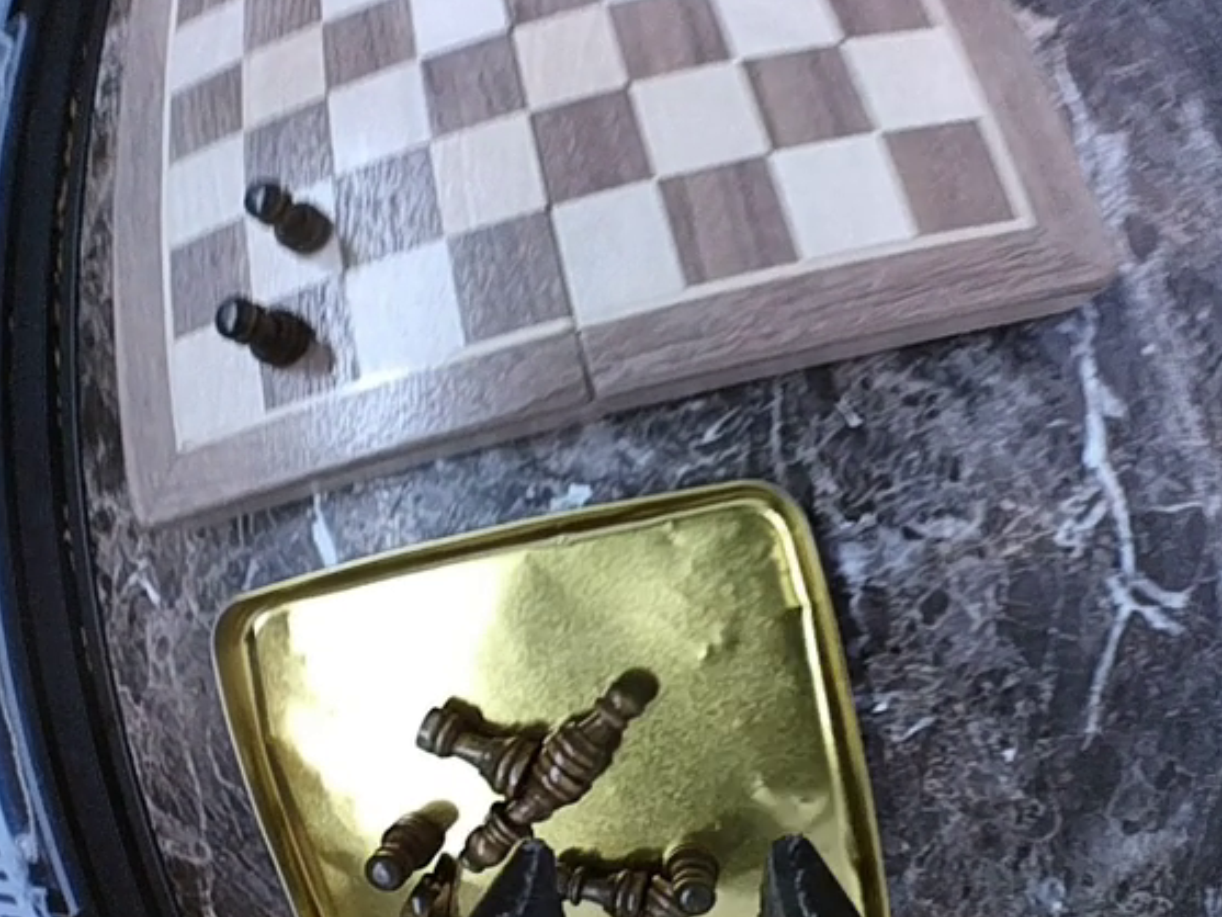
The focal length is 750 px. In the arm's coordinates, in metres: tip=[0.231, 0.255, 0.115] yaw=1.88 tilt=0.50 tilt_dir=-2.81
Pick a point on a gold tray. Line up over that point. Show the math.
Gold tray: pixel (696, 586)
Spot straight below the gripper: (670, 703)
Offset right in the image ~ 0.007 m
Offset up in the image ~ 0.031 m
Image right, in the arm's axes = (cos(yaw), sin(yaw)) = (cos(1.88), sin(1.88)) = (-0.304, 0.953)
Image up, in the arm's axes = (-sin(yaw), cos(yaw)) = (-0.953, -0.304)
Move = offset right * image right + offset up * image up = 0.007 * (-0.304, 0.953) + 0.031 * (-0.953, -0.304) = (-0.032, -0.003) m
New position = tip + move = (0.231, 0.255) + (-0.032, -0.003) = (0.199, 0.252) m
Distance to move = sqrt((-0.032)**2 + (-0.003)**2) = 0.032 m
Lined up to begin with (within 0.02 m)? 0.032 >= 0.02, so no
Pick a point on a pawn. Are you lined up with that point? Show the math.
Pawn: pixel (301, 227)
Spot straight below the gripper: (670, 703)
Offset right in the image ~ -0.098 m
Offset up in the image ~ 0.128 m
Image right, in the arm's axes = (cos(yaw), sin(yaw)) = (cos(1.88), sin(1.88)) = (-0.304, 0.953)
Image up, in the arm's axes = (-sin(yaw), cos(yaw)) = (-0.953, -0.304)
Move = offset right * image right + offset up * image up = -0.098 * (-0.304, 0.953) + 0.128 * (-0.953, -0.304) = (-0.092, -0.132) m
New position = tip + move = (0.231, 0.255) + (-0.092, -0.132) = (0.139, 0.123) m
Distance to move = sqrt((-0.092)**2 + (-0.132)**2) = 0.161 m
Lined up (within 0.02 m)? 0.161 >= 0.02, so no
